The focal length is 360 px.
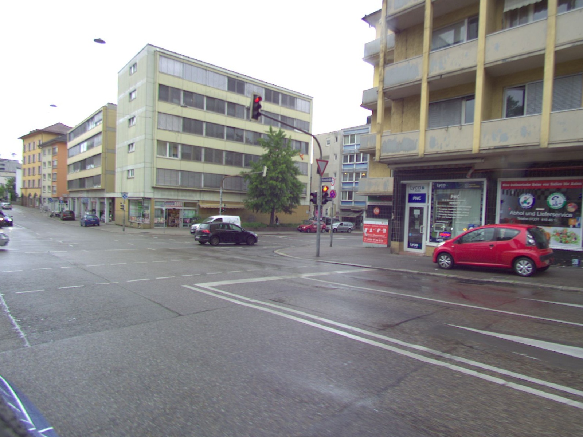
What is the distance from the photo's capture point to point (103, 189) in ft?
172

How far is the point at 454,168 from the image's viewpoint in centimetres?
1458

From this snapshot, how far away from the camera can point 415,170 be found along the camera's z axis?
15.9m

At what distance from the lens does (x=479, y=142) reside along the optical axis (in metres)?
12.4

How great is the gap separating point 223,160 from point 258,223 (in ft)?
31.3

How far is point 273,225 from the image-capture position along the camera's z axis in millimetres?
44912

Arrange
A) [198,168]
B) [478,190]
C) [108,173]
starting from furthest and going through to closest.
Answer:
[108,173]
[198,168]
[478,190]

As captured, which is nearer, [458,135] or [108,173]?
[458,135]

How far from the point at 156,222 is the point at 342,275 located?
3466 centimetres

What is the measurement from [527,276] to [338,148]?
4912cm

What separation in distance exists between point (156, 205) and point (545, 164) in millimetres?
37569

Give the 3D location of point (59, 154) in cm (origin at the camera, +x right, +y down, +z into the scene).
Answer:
(-5012, -1355, 8066)

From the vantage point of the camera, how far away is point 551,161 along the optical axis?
12064 millimetres

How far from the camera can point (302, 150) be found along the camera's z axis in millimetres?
54123

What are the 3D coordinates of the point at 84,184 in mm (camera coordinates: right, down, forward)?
(-34376, -5449, 61702)

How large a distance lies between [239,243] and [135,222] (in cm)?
2374

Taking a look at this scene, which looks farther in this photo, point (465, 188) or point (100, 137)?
point (100, 137)

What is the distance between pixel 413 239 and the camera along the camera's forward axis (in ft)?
56.4

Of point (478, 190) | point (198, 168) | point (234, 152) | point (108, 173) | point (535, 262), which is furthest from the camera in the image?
point (108, 173)

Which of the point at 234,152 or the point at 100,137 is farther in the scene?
the point at 100,137

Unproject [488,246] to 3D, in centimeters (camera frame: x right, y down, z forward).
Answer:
(593, 83, 1070)

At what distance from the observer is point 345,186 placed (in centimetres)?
5590

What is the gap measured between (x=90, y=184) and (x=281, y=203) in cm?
3485
